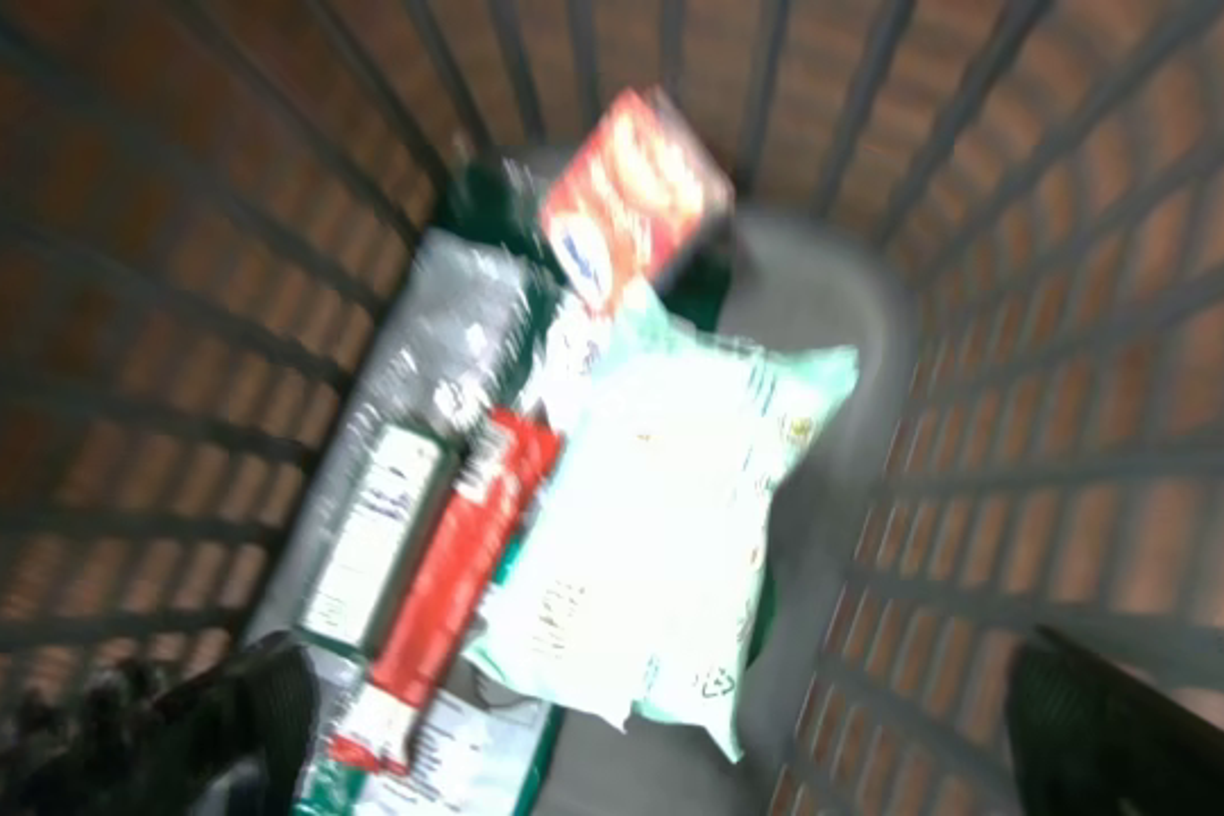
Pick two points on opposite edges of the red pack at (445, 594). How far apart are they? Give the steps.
True size: about 14.9 cm
Edges: (363, 767), (527, 423)
Size in pixels = sqrt((527 - 363)^2 + (767 - 423)^2) = 381 px
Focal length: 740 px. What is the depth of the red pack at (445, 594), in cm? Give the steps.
Depth = focal length * true size / size in pixels = 740 * 14.9 / 381 = 28.9 cm
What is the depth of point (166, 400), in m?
0.234
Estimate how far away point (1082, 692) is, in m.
0.075
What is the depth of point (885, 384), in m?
0.313
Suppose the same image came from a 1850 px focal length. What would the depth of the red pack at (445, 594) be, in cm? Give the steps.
Depth = focal length * true size / size in pixels = 1850 * 14.9 / 381 = 72.3 cm
